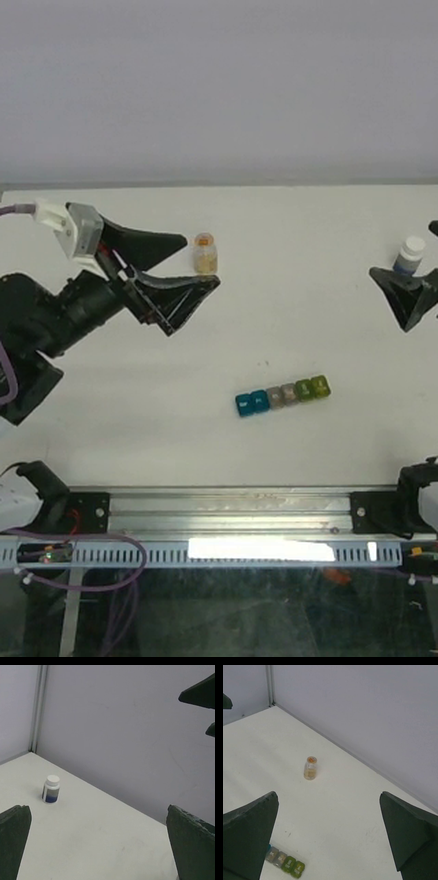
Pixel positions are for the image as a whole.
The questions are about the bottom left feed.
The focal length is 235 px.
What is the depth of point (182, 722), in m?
0.719
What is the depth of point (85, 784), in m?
0.899
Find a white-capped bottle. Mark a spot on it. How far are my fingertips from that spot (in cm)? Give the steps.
Where the fingertips would meet: pixel (97, 809), depth ≈ 14.9 cm
White-capped bottle: pixel (51, 789), depth ≈ 72.7 cm
Ahead = object depth - fingertip depth = 72.7 - 14.9 = 57.8 cm
Right of the fingertips ≈ -14.2 cm
Down from the fingertips ≈ 0.7 cm
Distance = √(ahead² + right² + down²) = √(57.8² + (-14.2)² + 0.7²) = 59.5 cm
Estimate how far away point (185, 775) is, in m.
0.776
